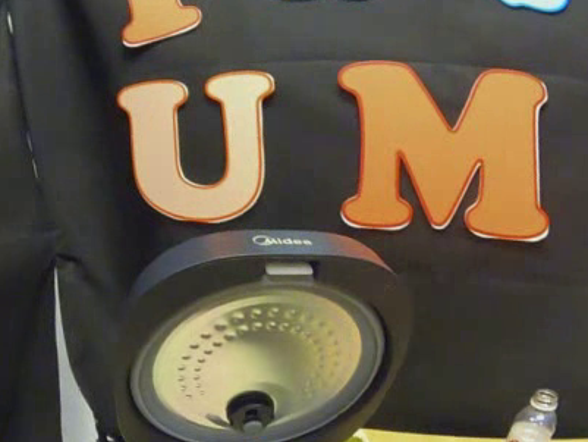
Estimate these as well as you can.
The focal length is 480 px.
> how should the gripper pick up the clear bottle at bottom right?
Grip lightly, keep it upright
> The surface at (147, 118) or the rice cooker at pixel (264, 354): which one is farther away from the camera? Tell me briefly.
That's the surface at (147, 118).
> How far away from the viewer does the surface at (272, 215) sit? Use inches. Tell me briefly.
Looks like 32.9 in.
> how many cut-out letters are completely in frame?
Two letters are completely in frame.
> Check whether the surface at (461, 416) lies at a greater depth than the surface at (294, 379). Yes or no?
Yes.
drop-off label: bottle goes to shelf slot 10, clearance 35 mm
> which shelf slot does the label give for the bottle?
The label gives shelf slot 10.
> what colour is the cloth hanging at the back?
Black
